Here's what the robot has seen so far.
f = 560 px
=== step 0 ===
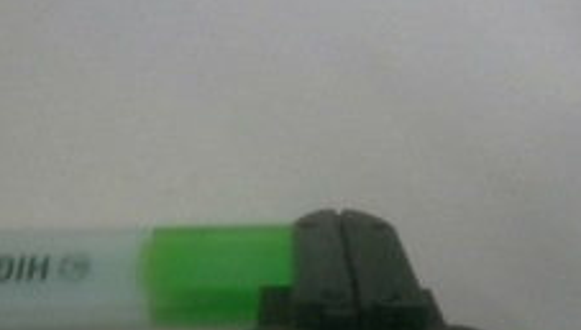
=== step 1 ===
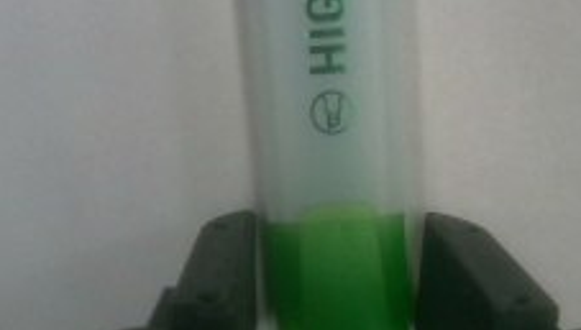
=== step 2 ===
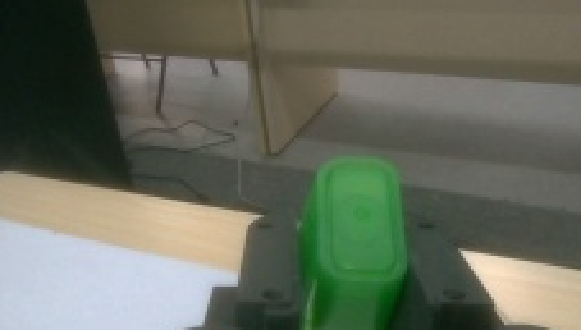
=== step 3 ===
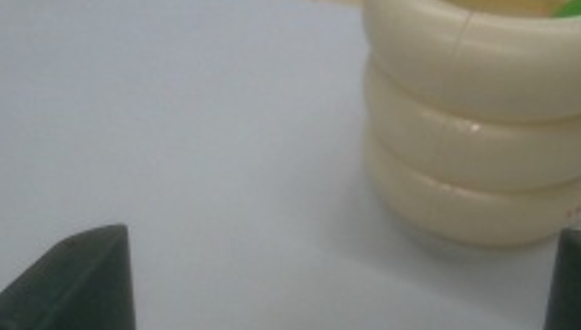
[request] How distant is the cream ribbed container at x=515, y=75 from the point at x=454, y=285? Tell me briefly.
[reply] Estimated: 93 millimeters.
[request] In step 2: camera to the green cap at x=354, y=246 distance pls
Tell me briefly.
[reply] The green cap at x=354, y=246 sits about 87 millimeters away.
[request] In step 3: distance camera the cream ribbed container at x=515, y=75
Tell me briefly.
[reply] 164 millimeters, roughly.
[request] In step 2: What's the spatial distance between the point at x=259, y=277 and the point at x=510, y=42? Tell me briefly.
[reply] Just about 1481 millimeters.
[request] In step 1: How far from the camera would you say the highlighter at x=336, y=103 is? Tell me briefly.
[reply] About 83 millimeters.
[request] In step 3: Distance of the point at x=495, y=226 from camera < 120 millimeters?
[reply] nope
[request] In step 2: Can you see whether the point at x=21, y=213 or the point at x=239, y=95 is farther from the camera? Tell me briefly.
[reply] It would be the point at x=239, y=95.
